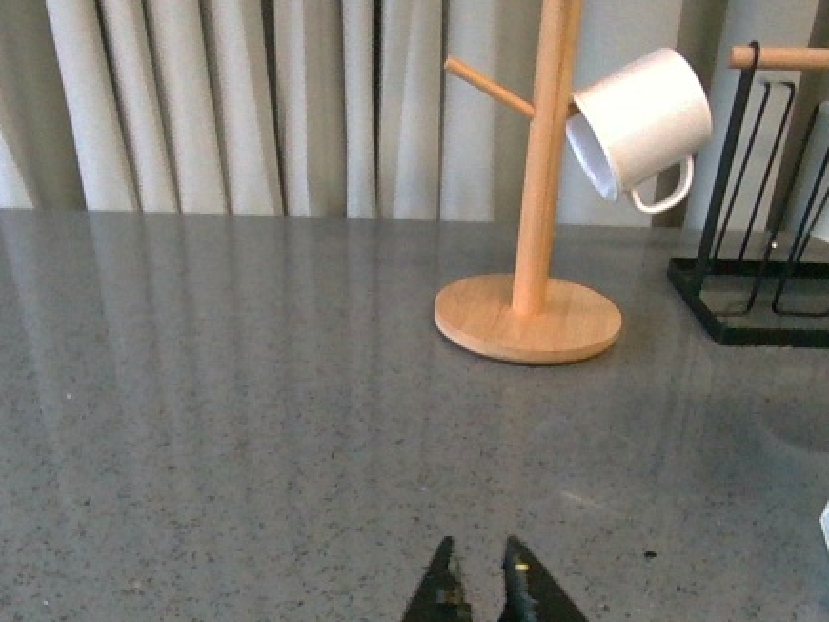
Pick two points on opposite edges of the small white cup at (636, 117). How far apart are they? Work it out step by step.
True span ≈ 9.3 cm
Endpoints: (611, 72), (681, 199)
Span in pixels = √((681 - 611)² + (199 - 72)²) = 145 px
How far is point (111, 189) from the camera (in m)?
0.709
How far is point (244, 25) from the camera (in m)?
0.632
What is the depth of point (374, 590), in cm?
30.4
